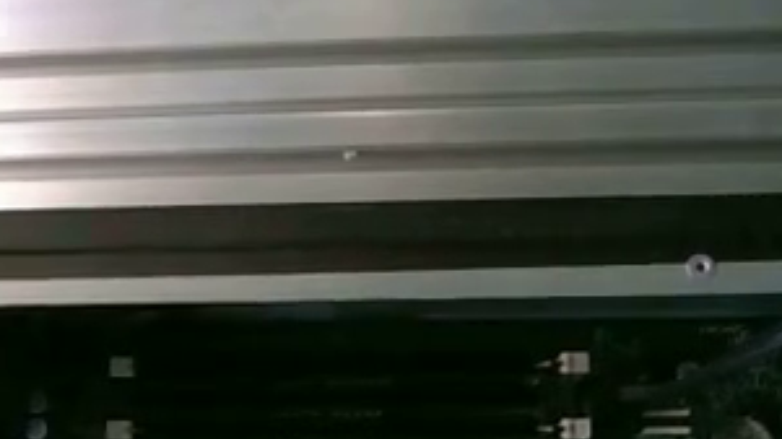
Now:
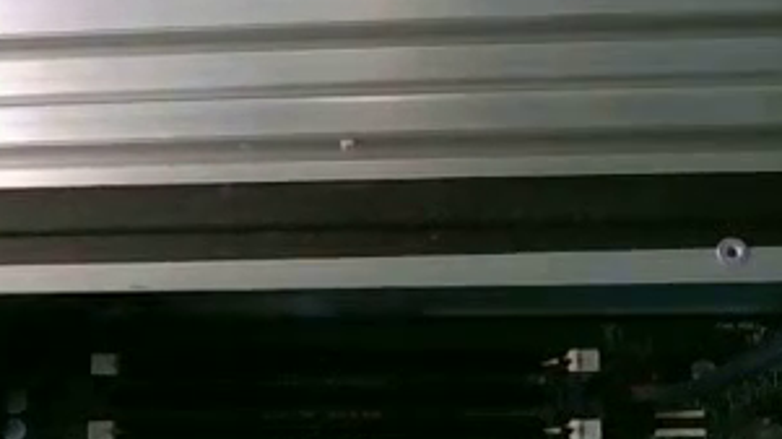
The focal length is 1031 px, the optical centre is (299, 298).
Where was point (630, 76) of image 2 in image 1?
[619, 92]
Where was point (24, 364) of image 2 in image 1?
[45, 367]
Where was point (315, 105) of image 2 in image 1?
[320, 119]
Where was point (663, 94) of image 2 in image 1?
[651, 109]
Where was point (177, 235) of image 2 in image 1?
[199, 251]
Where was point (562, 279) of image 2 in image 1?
[547, 291]
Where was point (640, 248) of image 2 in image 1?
[617, 263]
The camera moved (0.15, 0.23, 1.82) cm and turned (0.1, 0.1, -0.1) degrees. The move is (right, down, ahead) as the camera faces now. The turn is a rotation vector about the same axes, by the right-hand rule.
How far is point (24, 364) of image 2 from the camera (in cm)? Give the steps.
Match in image 1: (45, 367)
Lens distortion: small
Without the rotation = (45, 367) rotated by (-0.1, -0.1, 0.1) degrees = (43, 368)
Disparity in x = 43 - 24 = 19 px
Pixels from centre = 43 - 299 = -256 px
Depth = (focal length × move right - pixels from centre × move ahead) / disparity = (1031 × 0.15 - (-256) × 1.82) / 19 = (154.65 - (-465.92)) / 19 = 620.57 / 19 = 32.7 cm
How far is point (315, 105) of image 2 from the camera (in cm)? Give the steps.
Match in image 1: (320, 119)
Lens distortion: small
Without the rotation = (320, 119) rotated by (-0.1, -0.1, 0.1) degrees = (319, 121)
Disparity in y = 121 - 105 = 16 px
Pixels from centre = 121 - 298 = -177 px
Depth = (focal length × move down - pixels from centre × move ahead) / disparity = (1031 × 0.23 - (-177) × 1.82) / 16 = (237.13 - (-322.14)) / 16 = 559.27 / 16 = 35.0 cm
